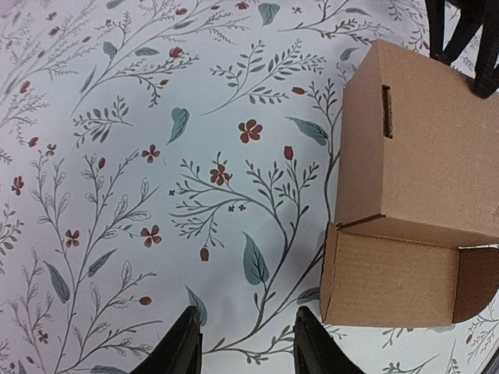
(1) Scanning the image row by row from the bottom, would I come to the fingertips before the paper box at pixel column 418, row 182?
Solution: Yes
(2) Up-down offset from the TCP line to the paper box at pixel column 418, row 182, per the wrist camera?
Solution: Up by 43 mm
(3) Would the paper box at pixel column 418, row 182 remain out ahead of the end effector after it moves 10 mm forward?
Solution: Yes
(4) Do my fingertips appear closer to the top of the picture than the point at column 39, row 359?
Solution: Yes
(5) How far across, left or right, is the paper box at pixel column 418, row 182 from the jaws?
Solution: Right by 77 mm
